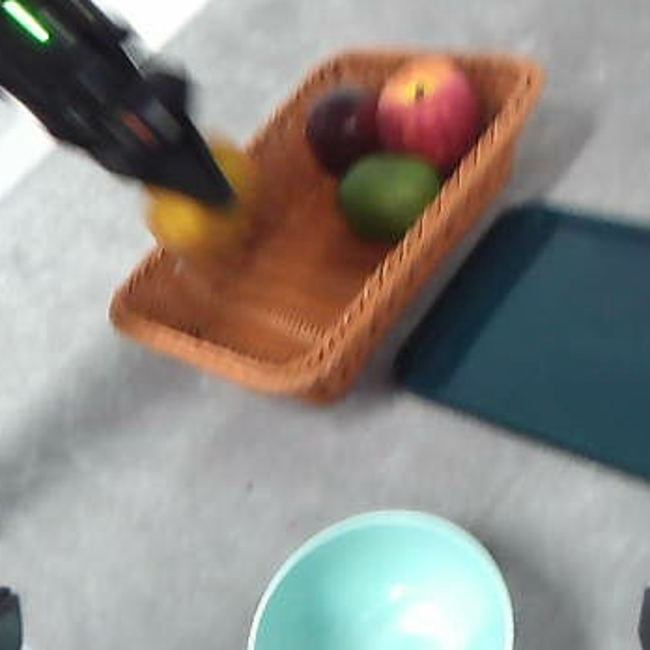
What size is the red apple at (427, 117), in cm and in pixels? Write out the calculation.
Physical size ≈ 7.0 cm
Endpoints: (412, 155), (451, 59)
Size in pixels = sqrt((451 - 412)^2 + (155 - 59)^2) = 104 px
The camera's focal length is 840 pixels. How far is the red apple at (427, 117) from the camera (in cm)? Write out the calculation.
Distance = focal length * physical size / size in pixels = 840 * 7.0 / 104 = 56.5 cm
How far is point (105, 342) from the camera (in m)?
0.643
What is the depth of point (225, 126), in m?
0.762
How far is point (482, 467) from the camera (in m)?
0.458
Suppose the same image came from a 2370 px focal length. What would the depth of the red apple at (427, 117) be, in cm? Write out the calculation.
Distance = focal length * physical size / size in pixels = 2370 * 7.0 / 104 = 159.5 cm
